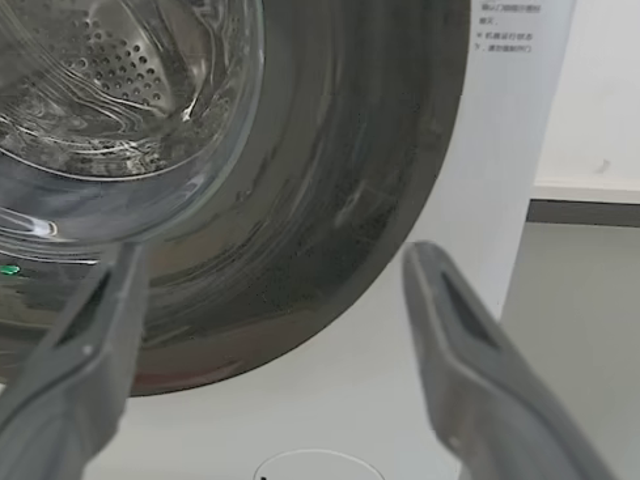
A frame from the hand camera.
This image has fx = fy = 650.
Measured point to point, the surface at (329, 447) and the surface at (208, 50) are 32.1 cm apart.
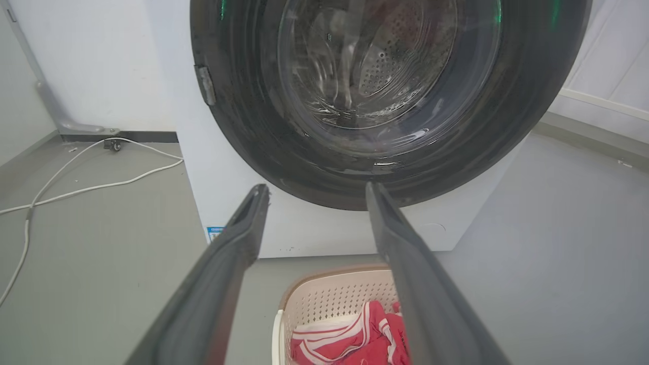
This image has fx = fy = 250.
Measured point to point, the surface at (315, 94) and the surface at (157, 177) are 72.4 cm apart.
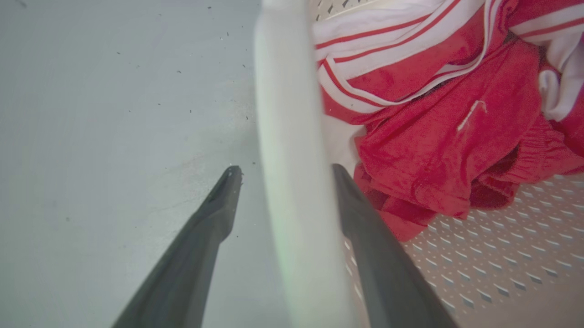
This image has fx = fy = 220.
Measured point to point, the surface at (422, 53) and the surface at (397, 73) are 2.5 cm apart.
